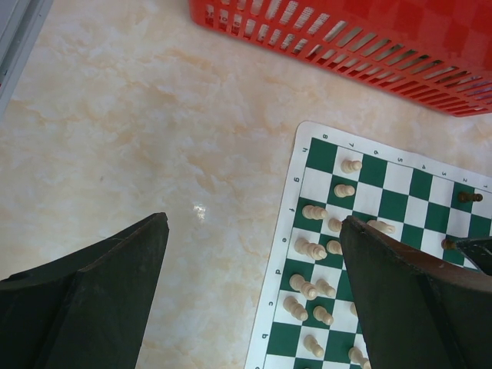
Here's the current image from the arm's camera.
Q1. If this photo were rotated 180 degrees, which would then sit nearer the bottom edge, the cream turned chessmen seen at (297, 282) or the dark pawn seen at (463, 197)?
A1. the dark pawn

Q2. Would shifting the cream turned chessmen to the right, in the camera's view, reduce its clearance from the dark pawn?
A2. yes

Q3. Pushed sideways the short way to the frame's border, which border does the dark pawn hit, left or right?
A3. right

